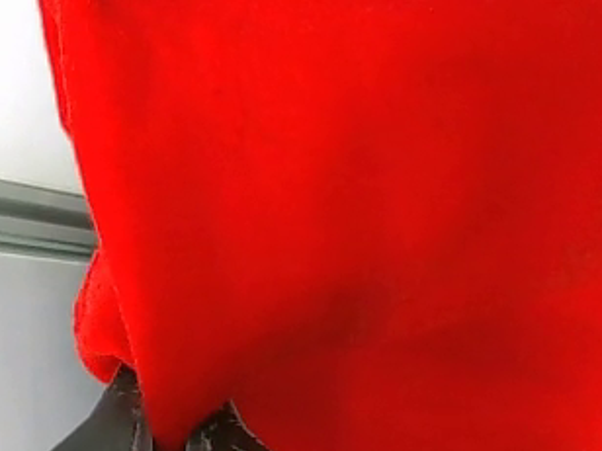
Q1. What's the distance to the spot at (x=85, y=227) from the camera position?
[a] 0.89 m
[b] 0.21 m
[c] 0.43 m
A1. [c]

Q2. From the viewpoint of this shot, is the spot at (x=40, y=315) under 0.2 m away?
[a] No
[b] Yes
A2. [a]

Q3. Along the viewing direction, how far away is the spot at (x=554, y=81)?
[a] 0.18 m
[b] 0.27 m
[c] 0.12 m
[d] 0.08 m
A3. [a]

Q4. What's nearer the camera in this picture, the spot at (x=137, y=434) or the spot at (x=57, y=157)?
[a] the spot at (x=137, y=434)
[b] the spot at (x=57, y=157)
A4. [a]

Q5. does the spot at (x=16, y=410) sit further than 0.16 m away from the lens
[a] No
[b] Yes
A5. [b]

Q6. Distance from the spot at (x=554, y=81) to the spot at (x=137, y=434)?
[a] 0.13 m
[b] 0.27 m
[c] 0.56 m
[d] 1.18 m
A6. [a]

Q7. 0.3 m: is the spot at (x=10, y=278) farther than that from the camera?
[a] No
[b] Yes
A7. [b]

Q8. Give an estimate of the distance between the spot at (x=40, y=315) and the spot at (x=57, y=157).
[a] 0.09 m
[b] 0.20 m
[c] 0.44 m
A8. [a]

